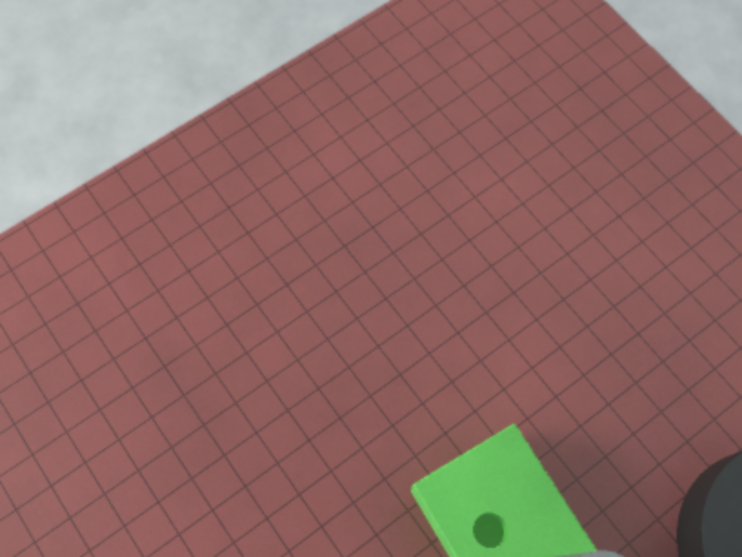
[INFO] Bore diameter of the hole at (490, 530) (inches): 0.4
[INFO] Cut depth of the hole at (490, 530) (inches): 0.3
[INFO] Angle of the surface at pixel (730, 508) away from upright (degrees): 90
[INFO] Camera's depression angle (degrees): 68
